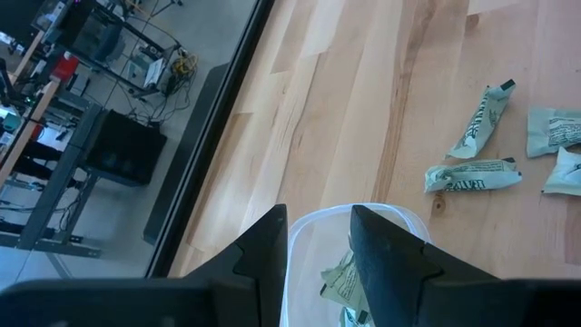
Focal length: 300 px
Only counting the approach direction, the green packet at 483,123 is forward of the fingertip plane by 80 mm.
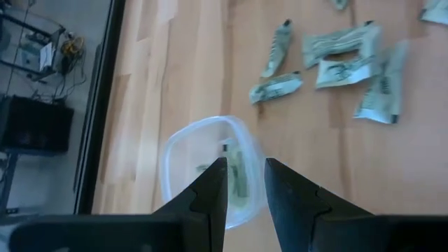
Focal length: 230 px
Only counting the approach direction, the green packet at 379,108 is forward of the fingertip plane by 60 mm.
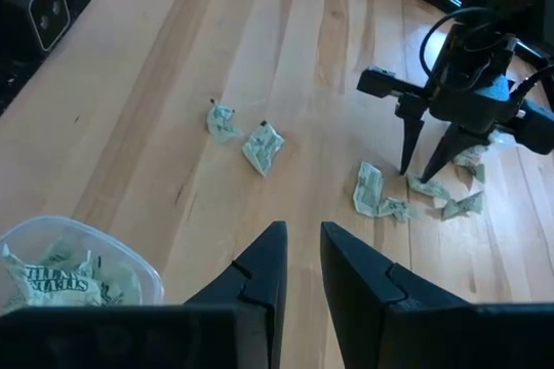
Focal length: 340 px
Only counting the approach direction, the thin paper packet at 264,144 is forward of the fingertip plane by 211 mm.
